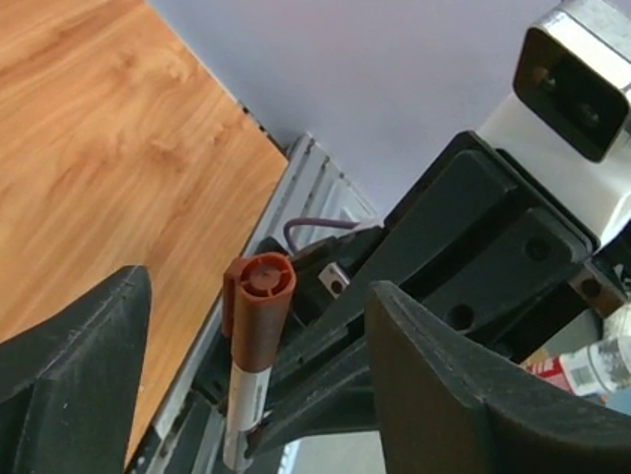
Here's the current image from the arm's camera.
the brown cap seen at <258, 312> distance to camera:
138 millimetres.
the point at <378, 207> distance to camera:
867 millimetres.
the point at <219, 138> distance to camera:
672 millimetres.
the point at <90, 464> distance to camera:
101 millimetres.
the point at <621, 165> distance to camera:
218 millimetres.
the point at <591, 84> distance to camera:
197 millimetres.
